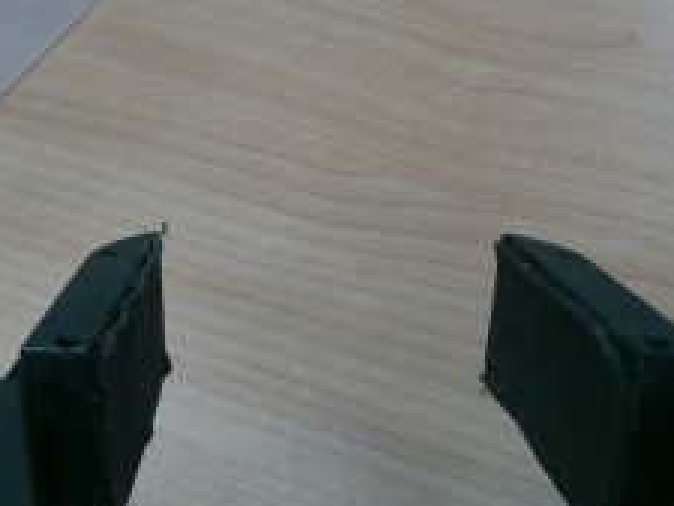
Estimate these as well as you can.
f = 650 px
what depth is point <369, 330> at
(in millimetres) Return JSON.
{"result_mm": 154}
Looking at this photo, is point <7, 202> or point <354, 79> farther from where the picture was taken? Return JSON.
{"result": "point <354, 79>"}
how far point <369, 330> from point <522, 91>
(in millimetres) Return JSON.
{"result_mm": 101}
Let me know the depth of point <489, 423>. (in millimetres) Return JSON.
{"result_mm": 143}
